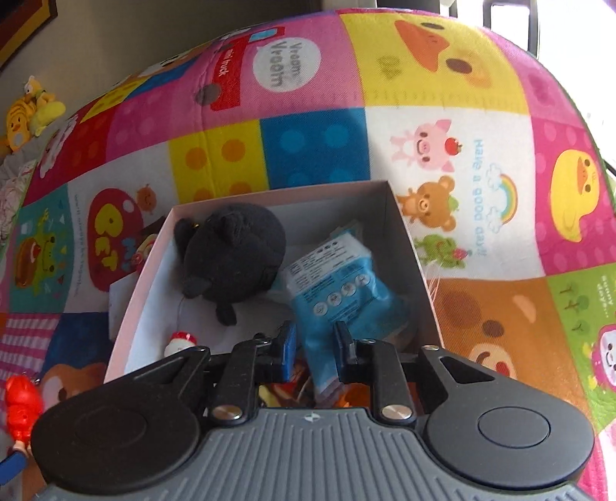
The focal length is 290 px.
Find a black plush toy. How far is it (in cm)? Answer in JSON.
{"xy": [231, 256], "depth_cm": 19.9}
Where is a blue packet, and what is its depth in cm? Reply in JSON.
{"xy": [332, 284], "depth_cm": 18.0}
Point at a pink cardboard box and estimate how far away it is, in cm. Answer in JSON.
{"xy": [308, 212], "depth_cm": 24.8}
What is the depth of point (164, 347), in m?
0.20
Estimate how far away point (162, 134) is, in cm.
25.8
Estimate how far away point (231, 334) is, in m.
0.22
